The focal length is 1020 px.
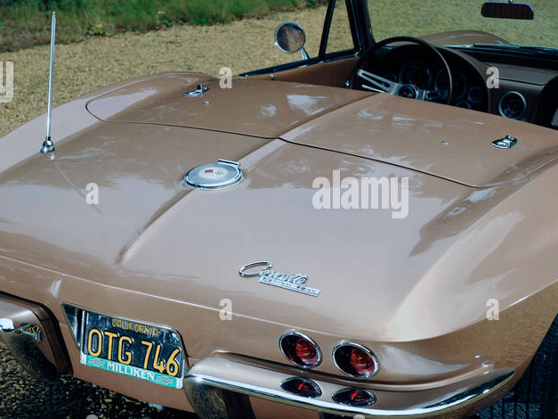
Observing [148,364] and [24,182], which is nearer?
[148,364]

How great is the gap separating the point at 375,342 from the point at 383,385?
12cm

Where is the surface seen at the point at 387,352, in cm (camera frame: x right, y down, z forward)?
(27, 35, 251)

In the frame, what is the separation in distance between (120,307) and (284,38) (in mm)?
2021

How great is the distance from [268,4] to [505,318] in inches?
370

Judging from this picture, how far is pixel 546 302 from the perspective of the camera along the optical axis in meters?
2.82

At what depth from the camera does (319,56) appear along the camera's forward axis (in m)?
4.77

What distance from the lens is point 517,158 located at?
3.24m

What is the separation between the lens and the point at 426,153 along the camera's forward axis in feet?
10.7

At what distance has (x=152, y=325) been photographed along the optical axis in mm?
2789

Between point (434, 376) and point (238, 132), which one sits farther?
point (238, 132)

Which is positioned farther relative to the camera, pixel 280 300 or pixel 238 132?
pixel 238 132

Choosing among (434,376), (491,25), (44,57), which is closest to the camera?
(434,376)

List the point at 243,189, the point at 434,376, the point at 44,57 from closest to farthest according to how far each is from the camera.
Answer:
the point at 434,376
the point at 243,189
the point at 44,57

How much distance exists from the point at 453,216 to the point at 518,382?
0.56 meters

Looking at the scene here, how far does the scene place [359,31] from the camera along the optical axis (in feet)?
15.7

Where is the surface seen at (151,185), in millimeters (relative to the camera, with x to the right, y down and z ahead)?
(-389, -72, 3177)

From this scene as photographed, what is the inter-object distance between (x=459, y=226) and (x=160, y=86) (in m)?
1.78

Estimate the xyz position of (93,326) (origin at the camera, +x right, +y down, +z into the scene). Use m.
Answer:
(-0.52, 0.33, 2.90)

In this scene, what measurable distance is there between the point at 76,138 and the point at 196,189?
74 cm

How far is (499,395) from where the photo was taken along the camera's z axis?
2773mm

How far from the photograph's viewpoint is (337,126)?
3.53 metres

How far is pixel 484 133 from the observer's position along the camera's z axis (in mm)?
3451
